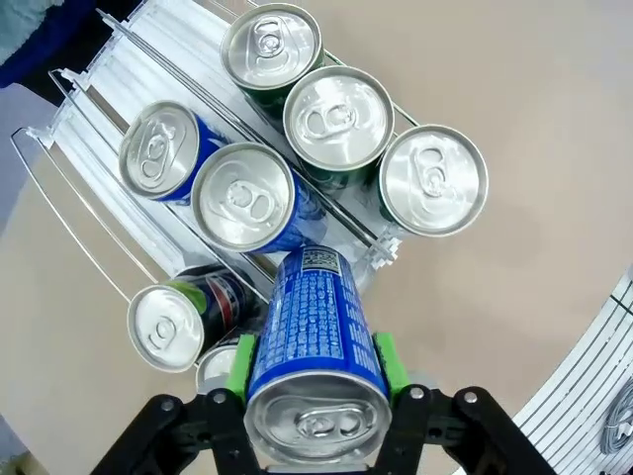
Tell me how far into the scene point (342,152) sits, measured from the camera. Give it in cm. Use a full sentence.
The distance from the camera to point (342,152) is 16.0 centimeters.

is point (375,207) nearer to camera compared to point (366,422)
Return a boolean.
false

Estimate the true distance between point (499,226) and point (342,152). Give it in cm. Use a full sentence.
The 3D distance between point (499,226) and point (342,152) comes to 20.3 centimeters.

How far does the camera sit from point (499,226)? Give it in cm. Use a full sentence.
Looking through the camera, point (499,226) is about 29.2 centimeters away.

